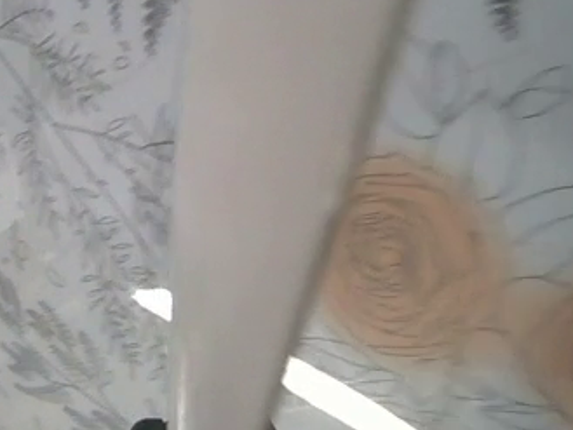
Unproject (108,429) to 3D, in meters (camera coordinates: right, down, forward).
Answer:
(-0.050, 0.061, 0.208)

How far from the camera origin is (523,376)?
0.445 ft

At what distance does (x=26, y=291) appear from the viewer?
21.8cm

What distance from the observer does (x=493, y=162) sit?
0.131 meters

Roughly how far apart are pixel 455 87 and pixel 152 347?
0.334 ft

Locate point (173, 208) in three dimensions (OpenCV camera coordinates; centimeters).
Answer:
(-2.7, -0.2, 17.3)

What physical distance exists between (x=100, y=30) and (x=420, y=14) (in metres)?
0.083

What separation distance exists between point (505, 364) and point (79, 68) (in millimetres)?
121

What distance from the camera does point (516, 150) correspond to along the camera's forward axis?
0.128 metres

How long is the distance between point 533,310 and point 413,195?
28 mm

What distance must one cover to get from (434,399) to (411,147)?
47mm

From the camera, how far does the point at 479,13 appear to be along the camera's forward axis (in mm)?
127

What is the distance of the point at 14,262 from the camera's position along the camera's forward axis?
21.9 centimetres

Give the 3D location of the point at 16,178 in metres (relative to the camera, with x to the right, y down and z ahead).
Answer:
(-0.079, -0.011, 0.210)

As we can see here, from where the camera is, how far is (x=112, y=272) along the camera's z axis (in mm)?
193

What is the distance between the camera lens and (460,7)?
128mm

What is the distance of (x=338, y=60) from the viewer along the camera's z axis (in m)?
0.117

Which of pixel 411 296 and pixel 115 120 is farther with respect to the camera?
pixel 115 120
